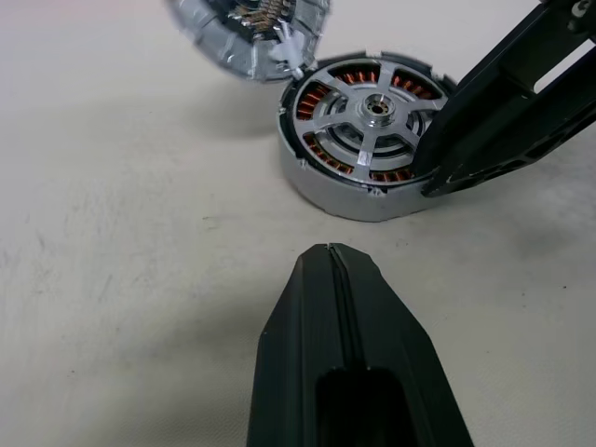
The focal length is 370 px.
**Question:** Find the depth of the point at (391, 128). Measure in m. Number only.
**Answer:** 0.169

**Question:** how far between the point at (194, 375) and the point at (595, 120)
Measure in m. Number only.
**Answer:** 0.153

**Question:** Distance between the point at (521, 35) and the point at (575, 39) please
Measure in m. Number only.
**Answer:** 0.017

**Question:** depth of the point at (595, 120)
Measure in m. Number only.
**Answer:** 0.117

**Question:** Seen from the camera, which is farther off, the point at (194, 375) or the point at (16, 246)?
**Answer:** point at (16, 246)

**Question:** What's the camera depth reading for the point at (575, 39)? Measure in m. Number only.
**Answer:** 0.122

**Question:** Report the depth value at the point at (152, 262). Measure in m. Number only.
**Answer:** 0.151

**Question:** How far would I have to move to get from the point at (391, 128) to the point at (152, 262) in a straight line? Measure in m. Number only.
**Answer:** 0.121

